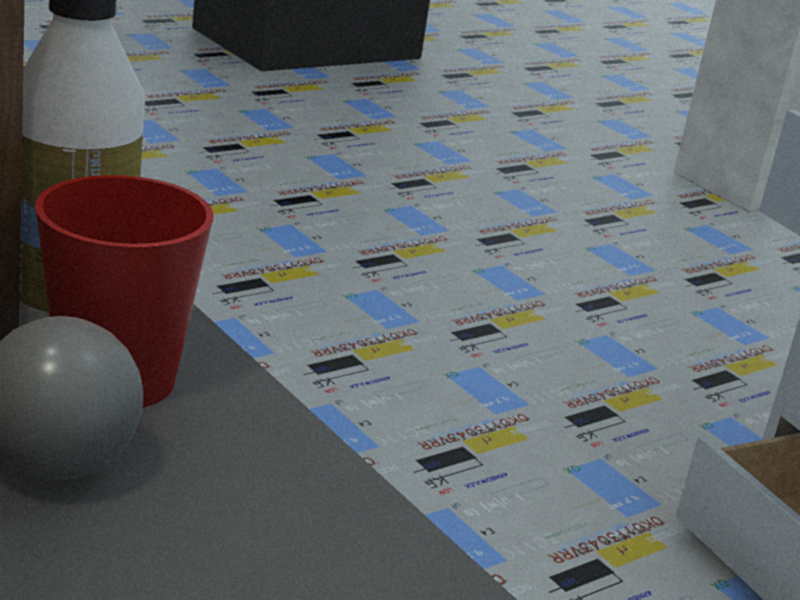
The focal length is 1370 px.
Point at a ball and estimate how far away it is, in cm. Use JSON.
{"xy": [66, 398], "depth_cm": 52.9}
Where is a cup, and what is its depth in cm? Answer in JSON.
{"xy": [124, 274], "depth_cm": 57.9}
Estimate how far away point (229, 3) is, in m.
3.304
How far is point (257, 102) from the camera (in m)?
3.048
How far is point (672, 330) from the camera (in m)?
2.316
